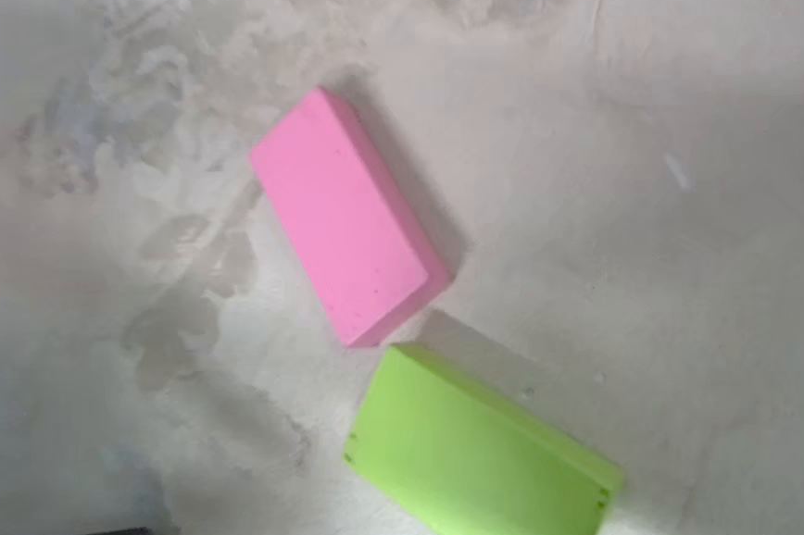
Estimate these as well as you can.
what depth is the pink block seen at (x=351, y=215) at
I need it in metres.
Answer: 0.160 m.
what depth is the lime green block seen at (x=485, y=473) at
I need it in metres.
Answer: 0.139 m.
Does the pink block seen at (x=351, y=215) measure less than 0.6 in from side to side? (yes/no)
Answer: No.
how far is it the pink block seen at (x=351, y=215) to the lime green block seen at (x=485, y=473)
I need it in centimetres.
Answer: 6.7 cm.
